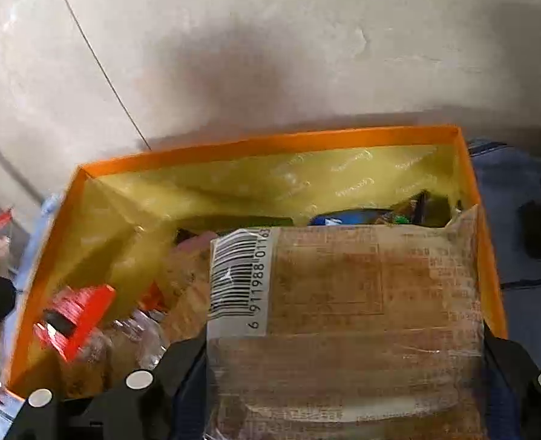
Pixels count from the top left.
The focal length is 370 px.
Can you estimate how far the point at (287, 361) is from the point at (339, 167), in inches? No need to be exact.
9

I'm trying to tell which is farther from the camera, the point at (281, 358) or the point at (217, 221).
point at (217, 221)

How far is the point at (341, 325) from where the picture was taken, in inches? No need to be exact.
4

Looking at this photo, what's the depth of the point at (438, 65), in inches? No need to be exact.
10

Which is at a greater distance from the camera, the point at (109, 37) or the point at (287, 361)?
point at (109, 37)

Next, the distance between the point at (281, 358) and the point at (438, 65). Answer in inches. No need to be exact.
10

Depth estimate for the point at (339, 167), please. Answer in inches. No need to be exact.
11

